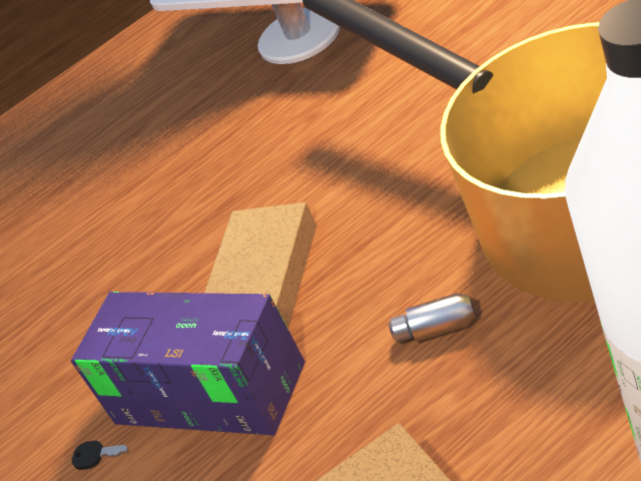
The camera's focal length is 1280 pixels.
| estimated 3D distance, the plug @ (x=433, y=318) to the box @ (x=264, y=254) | 15.1 cm |
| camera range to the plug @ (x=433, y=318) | 82.2 cm |
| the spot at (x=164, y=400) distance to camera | 83.3 cm |
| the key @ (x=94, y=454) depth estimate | 86.0 cm |
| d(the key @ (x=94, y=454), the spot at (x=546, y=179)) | 36.4 cm |
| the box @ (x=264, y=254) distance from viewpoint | 91.5 cm |
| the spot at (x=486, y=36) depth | 106.0 cm |
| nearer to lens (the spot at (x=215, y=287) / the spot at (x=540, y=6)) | the spot at (x=215, y=287) |
